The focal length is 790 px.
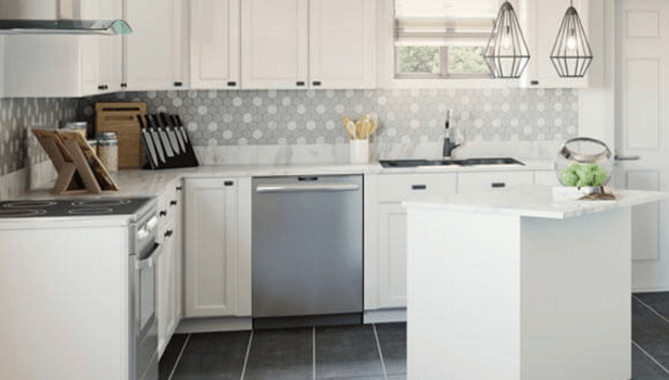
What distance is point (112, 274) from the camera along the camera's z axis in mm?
3201

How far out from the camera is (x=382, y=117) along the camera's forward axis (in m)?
5.65

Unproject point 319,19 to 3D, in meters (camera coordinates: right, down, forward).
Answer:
(-0.10, -1.12, 5.22)

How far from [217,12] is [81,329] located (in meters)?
2.59

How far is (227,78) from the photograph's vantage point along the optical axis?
5168 millimetres

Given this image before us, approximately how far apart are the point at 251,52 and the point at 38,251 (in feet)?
7.89

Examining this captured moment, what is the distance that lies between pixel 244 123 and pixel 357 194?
41.1 inches

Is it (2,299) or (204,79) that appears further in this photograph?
(204,79)

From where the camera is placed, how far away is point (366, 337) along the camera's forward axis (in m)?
4.88

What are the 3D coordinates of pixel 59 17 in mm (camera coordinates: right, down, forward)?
(-1179, -737, 3402)

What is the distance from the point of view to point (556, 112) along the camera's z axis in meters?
5.81

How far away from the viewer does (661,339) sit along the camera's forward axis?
470 centimetres

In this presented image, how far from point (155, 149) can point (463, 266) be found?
2373mm

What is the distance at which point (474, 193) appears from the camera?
4000 millimetres

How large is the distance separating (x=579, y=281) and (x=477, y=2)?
2.59 m

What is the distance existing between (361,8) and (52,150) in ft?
7.47

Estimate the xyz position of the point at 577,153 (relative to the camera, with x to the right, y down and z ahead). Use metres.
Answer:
(1.19, -0.18, 3.89)

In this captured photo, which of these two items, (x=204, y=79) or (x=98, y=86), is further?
(x=204, y=79)

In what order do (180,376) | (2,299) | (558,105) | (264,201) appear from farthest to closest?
1. (558,105)
2. (264,201)
3. (180,376)
4. (2,299)

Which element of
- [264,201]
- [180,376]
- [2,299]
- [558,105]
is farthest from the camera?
[558,105]

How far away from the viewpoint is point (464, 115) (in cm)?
572

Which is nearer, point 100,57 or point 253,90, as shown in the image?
point 100,57

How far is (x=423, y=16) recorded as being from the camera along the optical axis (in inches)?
220
